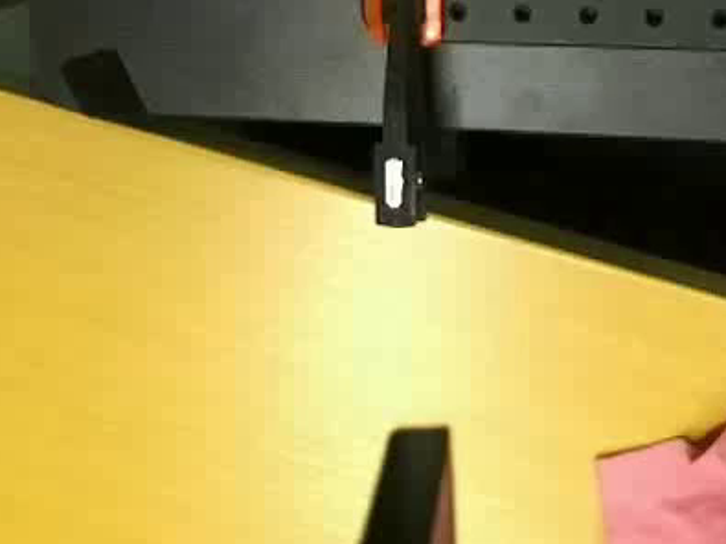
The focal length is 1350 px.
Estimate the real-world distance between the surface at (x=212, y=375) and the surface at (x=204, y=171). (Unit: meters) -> Measured point to point, the surface at (x=212, y=375) and the surface at (x=204, y=171) are 0.095 meters apart.
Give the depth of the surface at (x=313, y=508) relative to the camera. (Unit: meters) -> The depth at the surface at (x=313, y=508) is 0.638 meters.
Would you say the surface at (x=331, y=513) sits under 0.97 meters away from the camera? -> Yep.
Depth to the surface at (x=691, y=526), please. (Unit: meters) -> The depth at the surface at (x=691, y=526) is 0.587 meters.
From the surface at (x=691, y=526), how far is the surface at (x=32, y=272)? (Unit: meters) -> The distance of the surface at (x=691, y=526) from the surface at (x=32, y=272) is about 0.315 meters.
